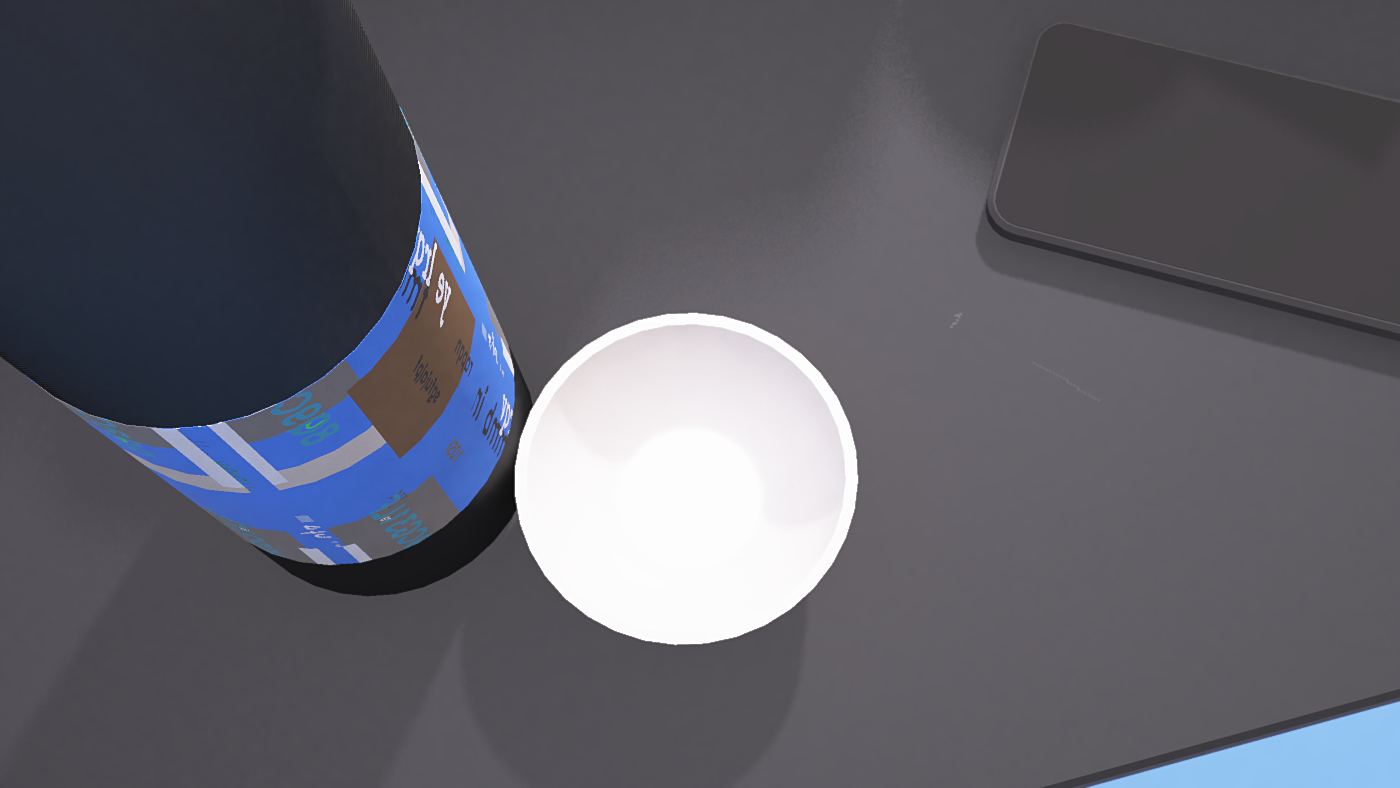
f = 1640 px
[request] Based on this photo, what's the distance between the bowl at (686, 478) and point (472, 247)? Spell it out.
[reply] ten centimetres
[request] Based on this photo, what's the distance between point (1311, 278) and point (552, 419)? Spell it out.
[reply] twenty-one centimetres
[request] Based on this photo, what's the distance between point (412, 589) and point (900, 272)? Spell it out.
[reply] sixteen centimetres
